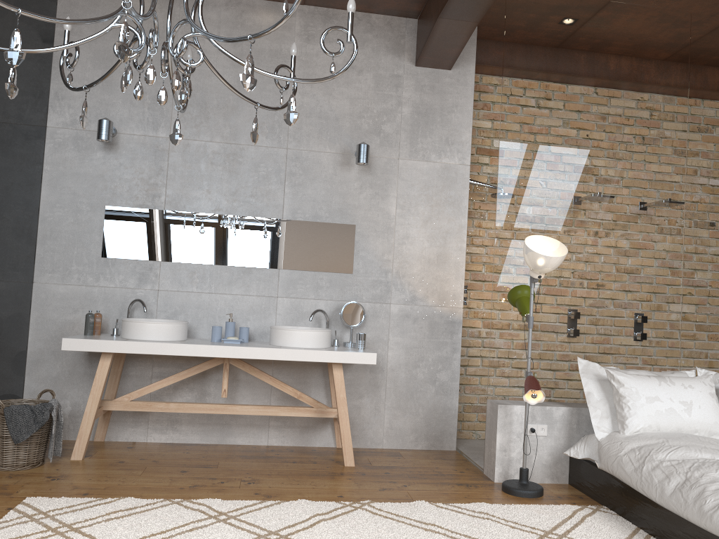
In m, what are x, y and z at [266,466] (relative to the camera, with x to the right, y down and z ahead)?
(-0.60, 1.28, 4.05)

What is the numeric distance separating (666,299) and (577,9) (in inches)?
85.0

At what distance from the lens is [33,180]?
4.33m

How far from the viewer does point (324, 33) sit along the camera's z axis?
8.09ft

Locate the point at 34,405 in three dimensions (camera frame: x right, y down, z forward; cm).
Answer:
(-206, 86, 395)

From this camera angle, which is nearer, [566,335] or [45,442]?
[45,442]

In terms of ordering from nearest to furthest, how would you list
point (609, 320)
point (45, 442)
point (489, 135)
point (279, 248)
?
1. point (45, 442)
2. point (609, 320)
3. point (279, 248)
4. point (489, 135)

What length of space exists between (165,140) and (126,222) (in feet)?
2.21

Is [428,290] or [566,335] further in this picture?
[428,290]

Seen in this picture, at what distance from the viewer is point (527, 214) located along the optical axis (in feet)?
14.2

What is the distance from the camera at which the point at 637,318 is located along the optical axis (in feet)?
14.4

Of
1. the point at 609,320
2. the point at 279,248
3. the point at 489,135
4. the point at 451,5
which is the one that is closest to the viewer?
the point at 451,5

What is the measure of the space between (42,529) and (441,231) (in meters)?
3.28

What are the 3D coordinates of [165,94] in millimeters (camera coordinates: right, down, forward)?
(-775, -700, 2487)

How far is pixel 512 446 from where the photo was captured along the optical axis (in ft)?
13.2

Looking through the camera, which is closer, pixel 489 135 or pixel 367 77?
pixel 367 77

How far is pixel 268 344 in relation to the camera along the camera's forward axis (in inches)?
171

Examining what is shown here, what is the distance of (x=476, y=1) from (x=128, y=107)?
102 inches

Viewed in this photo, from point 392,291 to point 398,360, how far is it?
530 mm

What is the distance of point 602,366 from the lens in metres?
4.34

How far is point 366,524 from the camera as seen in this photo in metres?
3.06

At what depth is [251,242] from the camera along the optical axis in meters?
4.66

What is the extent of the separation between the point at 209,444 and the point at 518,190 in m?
2.86
